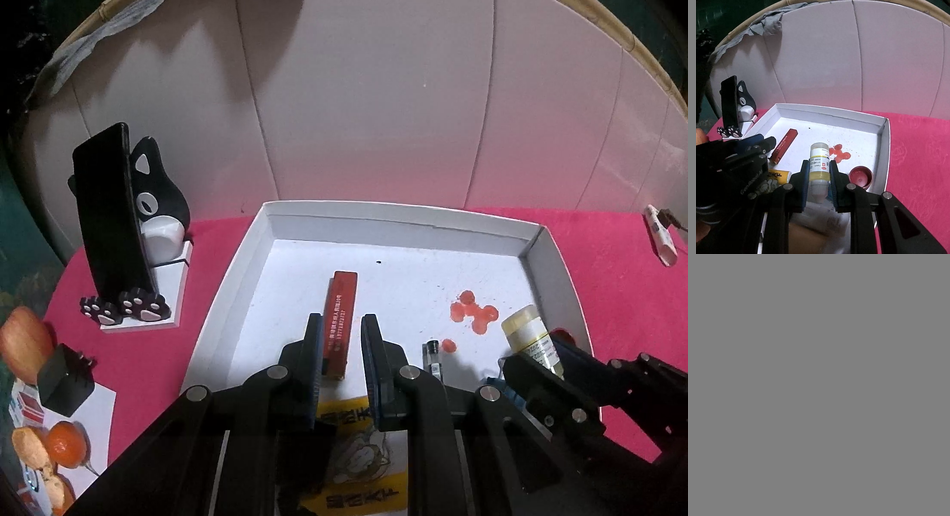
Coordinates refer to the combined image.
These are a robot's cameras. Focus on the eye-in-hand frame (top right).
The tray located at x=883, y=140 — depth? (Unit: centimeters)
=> 18.0 centimeters.
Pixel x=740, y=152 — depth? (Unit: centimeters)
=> 12.1 centimeters.
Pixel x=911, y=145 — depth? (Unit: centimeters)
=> 17.8 centimeters.
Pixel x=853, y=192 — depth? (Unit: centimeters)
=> 6.8 centimeters.
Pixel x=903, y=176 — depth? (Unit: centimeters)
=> 14.4 centimeters.
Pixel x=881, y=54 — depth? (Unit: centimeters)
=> 17.4 centimeters.
